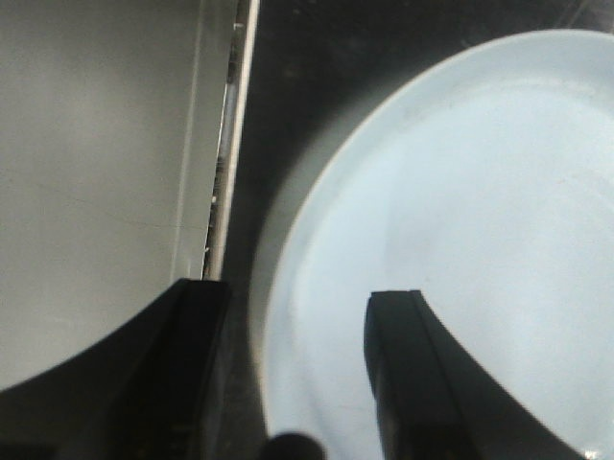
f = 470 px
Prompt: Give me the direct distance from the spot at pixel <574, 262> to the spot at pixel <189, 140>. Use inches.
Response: I'd say 30.3 inches.

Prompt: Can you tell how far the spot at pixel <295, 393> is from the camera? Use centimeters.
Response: Roughly 14.8 centimeters.

